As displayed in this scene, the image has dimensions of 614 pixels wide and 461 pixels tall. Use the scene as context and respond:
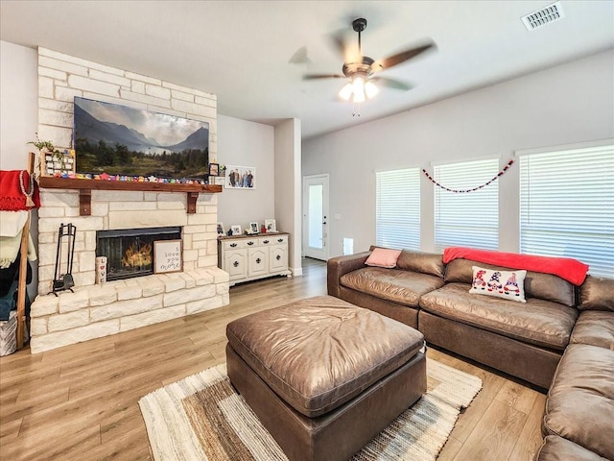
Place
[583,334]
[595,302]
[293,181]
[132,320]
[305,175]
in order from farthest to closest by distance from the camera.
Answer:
[305,175]
[293,181]
[132,320]
[595,302]
[583,334]

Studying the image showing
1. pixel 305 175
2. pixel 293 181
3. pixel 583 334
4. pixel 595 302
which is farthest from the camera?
pixel 305 175

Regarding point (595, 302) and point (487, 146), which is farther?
point (487, 146)

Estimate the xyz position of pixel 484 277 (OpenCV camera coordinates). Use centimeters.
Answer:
(174, 46, 274)

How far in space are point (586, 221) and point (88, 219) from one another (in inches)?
223

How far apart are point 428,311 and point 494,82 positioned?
10.5ft

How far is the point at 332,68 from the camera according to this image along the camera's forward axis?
3.28 meters

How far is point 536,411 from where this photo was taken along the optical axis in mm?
1835

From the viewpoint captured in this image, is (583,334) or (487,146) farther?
(487,146)

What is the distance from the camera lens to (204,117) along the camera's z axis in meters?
4.05

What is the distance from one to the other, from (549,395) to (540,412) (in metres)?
0.59

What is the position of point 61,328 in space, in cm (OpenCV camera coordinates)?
(-236, 95, 269)

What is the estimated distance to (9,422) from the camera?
1.75 m

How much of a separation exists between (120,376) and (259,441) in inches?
53.6

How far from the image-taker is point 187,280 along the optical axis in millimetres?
3480

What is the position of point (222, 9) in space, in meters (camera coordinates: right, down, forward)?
(-0.70, -1.84, 2.32)

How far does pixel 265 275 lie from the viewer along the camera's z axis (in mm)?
5004

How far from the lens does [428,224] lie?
4621 millimetres

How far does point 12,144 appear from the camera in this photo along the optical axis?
115 inches

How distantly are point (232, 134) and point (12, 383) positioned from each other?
425 centimetres

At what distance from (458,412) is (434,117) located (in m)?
4.07

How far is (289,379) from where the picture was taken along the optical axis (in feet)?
4.69

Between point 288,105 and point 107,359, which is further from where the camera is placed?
point 288,105
